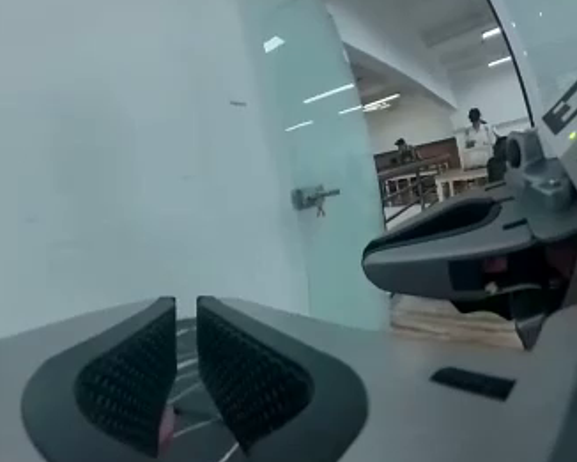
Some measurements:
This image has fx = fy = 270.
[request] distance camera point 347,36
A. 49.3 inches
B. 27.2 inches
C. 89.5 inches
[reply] C.
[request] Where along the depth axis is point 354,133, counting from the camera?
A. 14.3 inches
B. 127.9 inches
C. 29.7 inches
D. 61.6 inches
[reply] D.
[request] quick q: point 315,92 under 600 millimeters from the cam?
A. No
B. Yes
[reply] A.
